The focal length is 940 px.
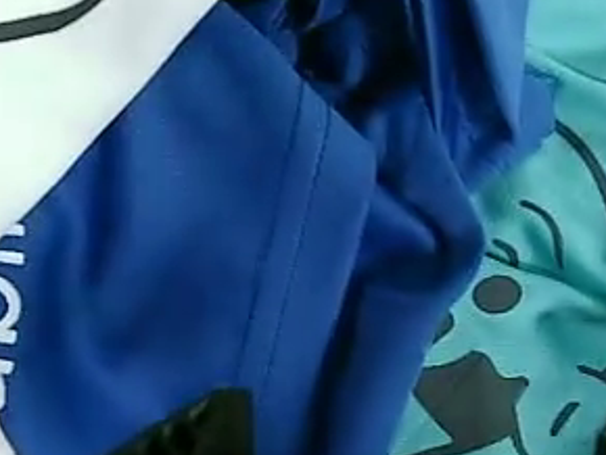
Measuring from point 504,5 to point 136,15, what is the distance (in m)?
0.079

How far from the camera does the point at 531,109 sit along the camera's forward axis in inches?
8.53

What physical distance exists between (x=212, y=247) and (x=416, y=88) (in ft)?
0.178

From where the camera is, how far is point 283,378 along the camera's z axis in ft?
0.642

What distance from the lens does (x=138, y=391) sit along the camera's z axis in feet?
0.657

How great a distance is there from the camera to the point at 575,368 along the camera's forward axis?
211 mm

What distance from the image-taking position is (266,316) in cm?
19.5

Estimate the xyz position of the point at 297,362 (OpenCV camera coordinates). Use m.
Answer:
(-0.001, 0.028, 0.196)

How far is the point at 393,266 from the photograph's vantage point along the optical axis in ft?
0.652

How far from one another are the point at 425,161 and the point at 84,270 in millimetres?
74

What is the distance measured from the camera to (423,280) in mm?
194

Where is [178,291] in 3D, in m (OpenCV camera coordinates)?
(-0.026, 0.013, 0.196)

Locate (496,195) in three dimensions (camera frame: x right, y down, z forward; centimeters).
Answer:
(4.5, -0.7, 22.1)

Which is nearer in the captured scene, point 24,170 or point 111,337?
point 24,170

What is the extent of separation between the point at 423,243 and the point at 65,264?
74 millimetres

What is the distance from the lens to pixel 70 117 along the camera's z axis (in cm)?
17.1

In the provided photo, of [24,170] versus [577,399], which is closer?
[24,170]

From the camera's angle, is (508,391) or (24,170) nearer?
(24,170)

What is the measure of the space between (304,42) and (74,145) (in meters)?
0.064

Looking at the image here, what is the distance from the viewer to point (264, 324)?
0.195 metres

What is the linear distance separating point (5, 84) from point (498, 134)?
0.102 meters
